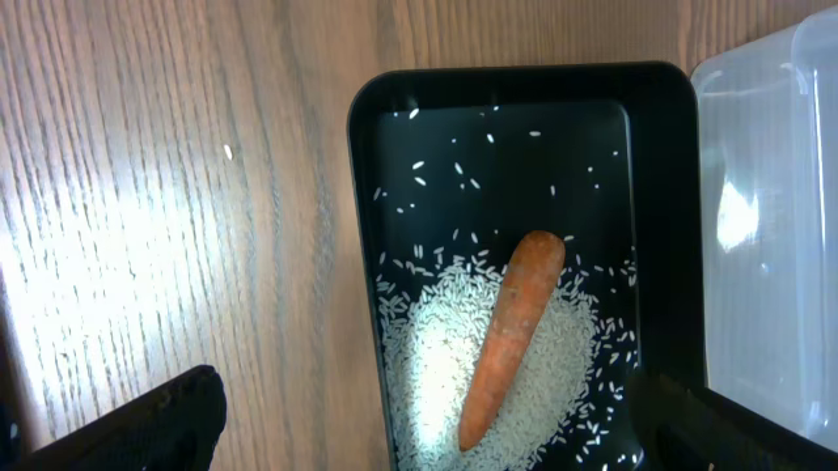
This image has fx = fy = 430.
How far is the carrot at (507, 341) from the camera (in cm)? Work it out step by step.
Physical span: about 2.1 cm
Opposite edges: (487, 334), (525, 349)
Span in pixels = sqrt((525 - 487)^2 + (349 - 334)^2) = 41 px
Distance = focal length * physical span / span in pixels = 430 * 2.1 / 41 = 22.0 cm
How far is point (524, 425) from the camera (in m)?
0.260
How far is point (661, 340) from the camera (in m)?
0.264
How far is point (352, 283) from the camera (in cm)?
22.9
